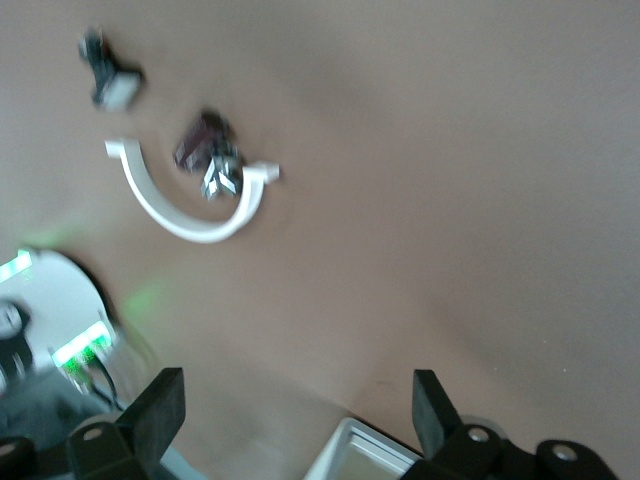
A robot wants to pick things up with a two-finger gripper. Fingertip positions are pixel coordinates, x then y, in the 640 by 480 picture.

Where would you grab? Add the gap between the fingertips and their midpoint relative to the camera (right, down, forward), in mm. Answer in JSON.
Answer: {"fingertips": [[81, 29], [135, 106]], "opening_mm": 82, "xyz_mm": [-211, -173, 378]}

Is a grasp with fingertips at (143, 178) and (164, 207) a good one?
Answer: No

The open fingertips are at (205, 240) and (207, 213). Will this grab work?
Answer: Yes

